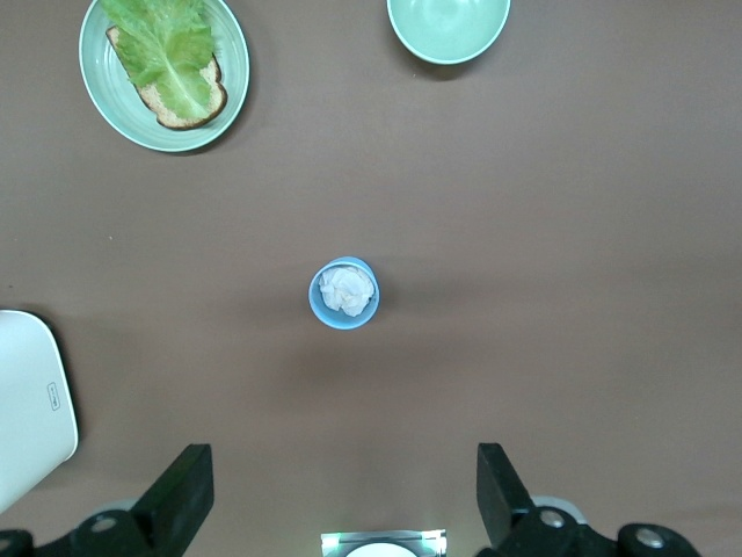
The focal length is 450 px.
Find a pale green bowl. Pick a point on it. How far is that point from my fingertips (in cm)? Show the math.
Where the fingertips would meet: at (346, 453), depth ~ 16.4 cm
Pale green bowl: at (444, 31), depth ~ 52.6 cm
Ahead = object depth - fingertip depth = 52.6 - 16.4 = 36.2 cm
Right of the fingertips ~ 9.3 cm
Down from the fingertips ~ -35.9 cm
Straight-line distance = sqrt(ahead**2 + right**2 + down**2) = sqrt(36.2**2 + 9.3**2 + (-35.9)**2) = 51.8 cm
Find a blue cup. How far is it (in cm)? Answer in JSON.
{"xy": [333, 318], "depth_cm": 54.3}
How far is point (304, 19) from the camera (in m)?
0.536
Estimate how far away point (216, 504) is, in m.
0.684
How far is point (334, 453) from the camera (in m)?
0.664
